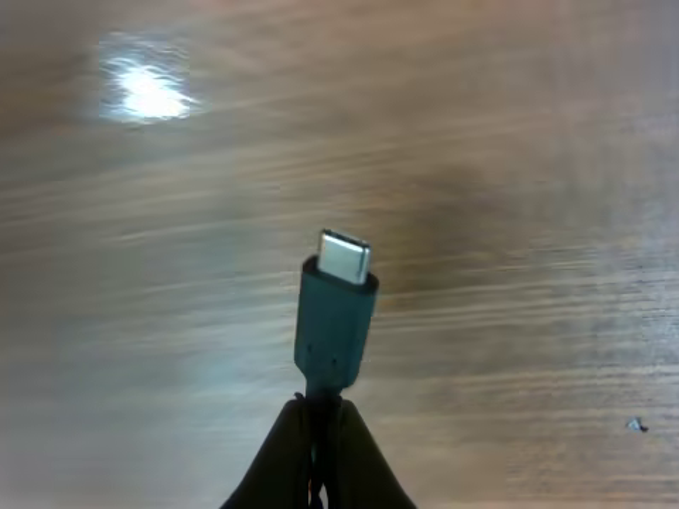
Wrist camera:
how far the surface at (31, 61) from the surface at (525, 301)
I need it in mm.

Close to 123 mm.

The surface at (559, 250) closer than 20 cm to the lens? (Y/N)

Y

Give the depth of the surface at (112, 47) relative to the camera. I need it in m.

Maybe 0.094 m.

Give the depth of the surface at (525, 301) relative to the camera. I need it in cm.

It's roughly 10.8 cm from the lens.

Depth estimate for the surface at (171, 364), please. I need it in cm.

Maybe 12.7 cm.

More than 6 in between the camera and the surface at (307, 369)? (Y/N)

N

